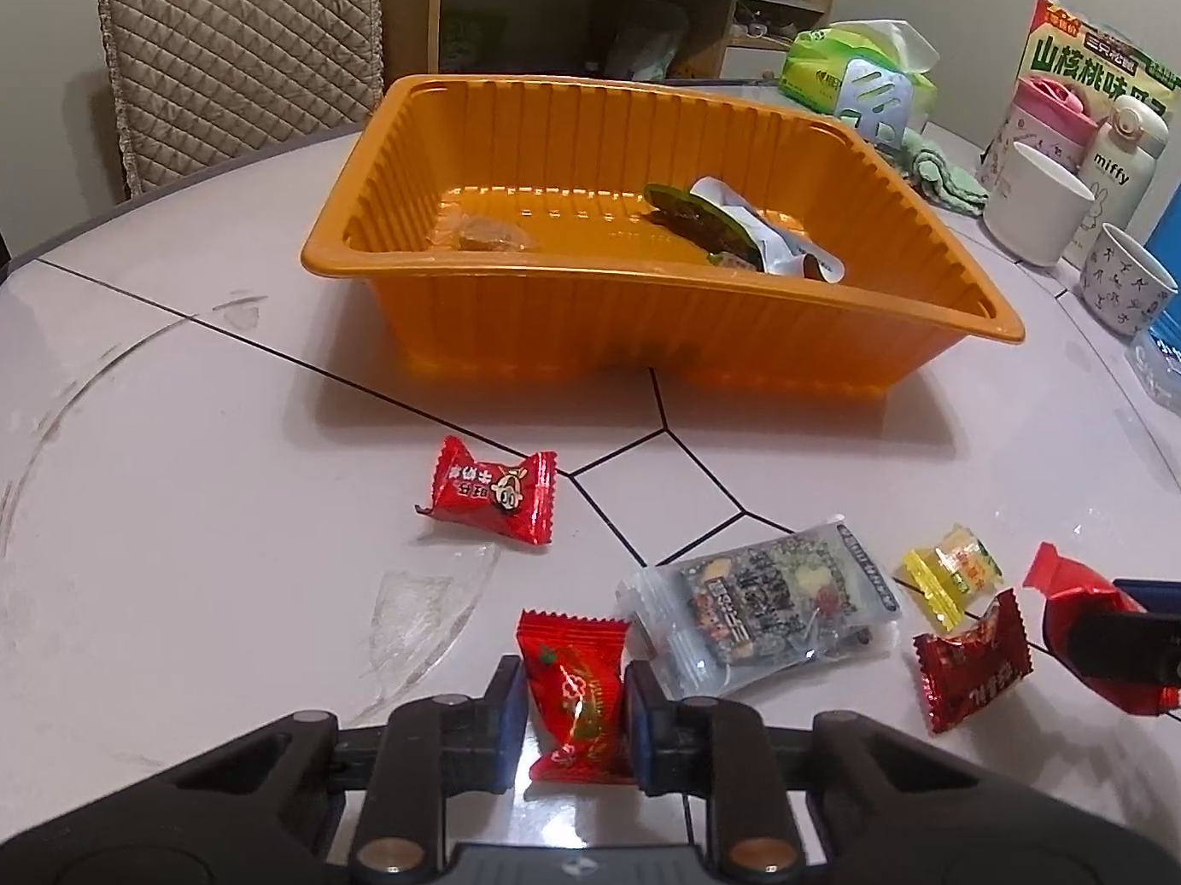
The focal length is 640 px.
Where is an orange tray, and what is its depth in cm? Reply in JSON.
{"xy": [390, 192], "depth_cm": 23.4}
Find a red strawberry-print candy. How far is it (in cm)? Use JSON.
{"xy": [578, 695], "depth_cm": 14.7}
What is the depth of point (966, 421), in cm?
27.4
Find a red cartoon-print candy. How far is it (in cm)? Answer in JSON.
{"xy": [493, 491], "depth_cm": 19.4}
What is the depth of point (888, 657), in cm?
19.7
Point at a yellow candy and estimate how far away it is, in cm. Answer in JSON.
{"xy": [950, 572], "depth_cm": 20.5}
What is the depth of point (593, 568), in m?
0.205
